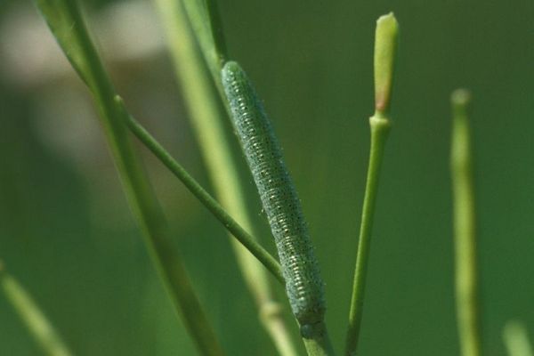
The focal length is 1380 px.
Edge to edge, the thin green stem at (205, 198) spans 0.1 centimetres.
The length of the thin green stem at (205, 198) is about 2.2 centimetres.
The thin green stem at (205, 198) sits 12.2 centimetres from the camera.
